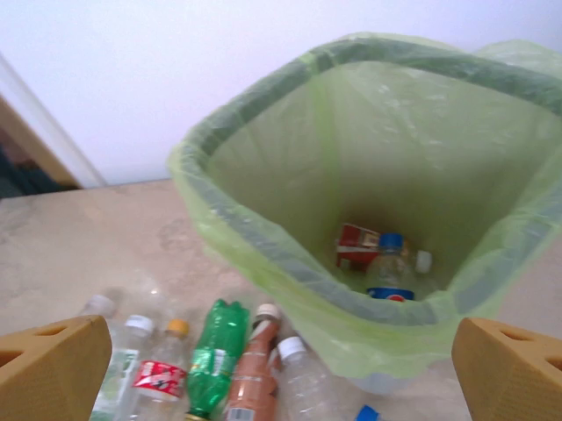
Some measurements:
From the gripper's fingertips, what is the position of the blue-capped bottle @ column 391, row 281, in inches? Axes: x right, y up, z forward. (5.2, -2.0, 12.3)
